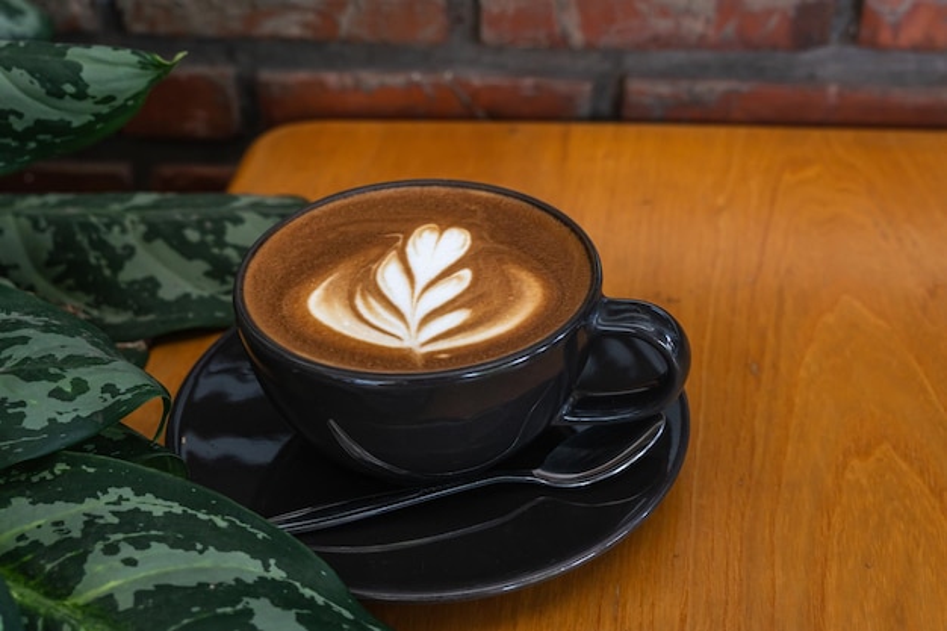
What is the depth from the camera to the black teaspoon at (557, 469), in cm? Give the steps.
Opposite edges: (286, 532), (667, 422)
Real size parallel to the image plane ≈ 16.6 cm
Size in the image = √((667 - 286)² + (532 - 422)²) = 397 px
Focal length ≈ 1040 px
Distance = focal length · real size / size in the image = 1040 · 16.6 / 397 = 43.5 cm
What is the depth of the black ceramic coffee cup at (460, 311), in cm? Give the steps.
Opposite edges: (236, 328), (683, 328)
Real size parallel to the image plane ≈ 17.8 cm
Size in the image = 683 - 236 = 447 px
Distance = focal length · real size / size in the image = 1040 · 17.8 / 447 = 41.4 cm
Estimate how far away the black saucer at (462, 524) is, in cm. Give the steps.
Opposite edges: (167, 426), (663, 499)
Real size parallel to the image plane ≈ 20.3 cm
Size in the image = √((663 - 167)² + (499 - 426)²) = 501 px
Distance = focal length · real size / size in the image = 1040 · 20.3 / 501 = 42.1 cm
